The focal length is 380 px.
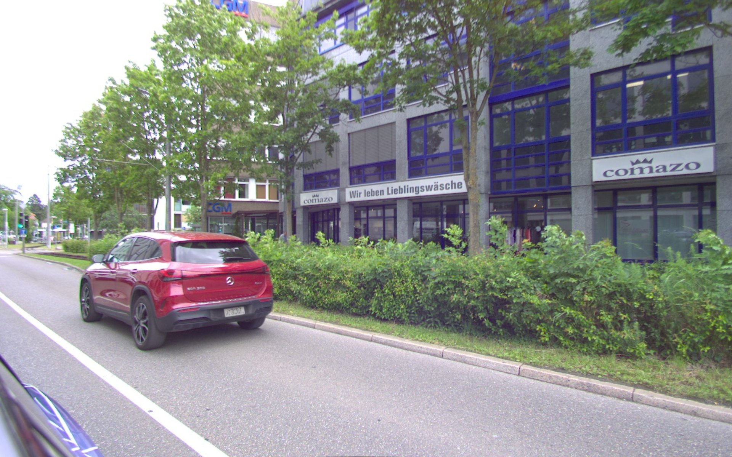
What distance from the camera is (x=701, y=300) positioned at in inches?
154

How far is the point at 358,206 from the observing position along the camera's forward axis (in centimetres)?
2302

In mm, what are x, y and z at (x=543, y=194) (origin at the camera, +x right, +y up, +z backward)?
(7873, 1371, -16316)

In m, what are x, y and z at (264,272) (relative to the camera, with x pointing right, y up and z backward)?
(-1.16, -0.54, -4.62)

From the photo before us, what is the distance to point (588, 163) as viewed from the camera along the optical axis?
12911 mm

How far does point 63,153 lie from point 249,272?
131ft

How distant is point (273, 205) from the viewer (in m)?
33.5

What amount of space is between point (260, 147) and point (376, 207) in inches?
321

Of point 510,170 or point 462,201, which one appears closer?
point 510,170

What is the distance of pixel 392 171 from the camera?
18.4m

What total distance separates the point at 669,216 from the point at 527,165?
519cm

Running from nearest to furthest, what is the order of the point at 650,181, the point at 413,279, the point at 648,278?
the point at 648,278
the point at 413,279
the point at 650,181

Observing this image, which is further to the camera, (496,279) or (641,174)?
(641,174)

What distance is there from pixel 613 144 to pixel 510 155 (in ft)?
11.7

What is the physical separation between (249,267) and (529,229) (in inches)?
576

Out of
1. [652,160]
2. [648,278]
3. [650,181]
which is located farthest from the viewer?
[650,181]

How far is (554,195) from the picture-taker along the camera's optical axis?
16.1m

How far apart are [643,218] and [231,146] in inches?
752

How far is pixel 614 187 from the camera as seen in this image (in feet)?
48.1

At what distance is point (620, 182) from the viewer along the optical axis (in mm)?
12413

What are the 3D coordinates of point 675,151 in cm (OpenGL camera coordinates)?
(936, 218, -1129)

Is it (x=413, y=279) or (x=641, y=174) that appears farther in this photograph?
(x=641, y=174)

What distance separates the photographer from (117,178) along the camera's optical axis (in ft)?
101
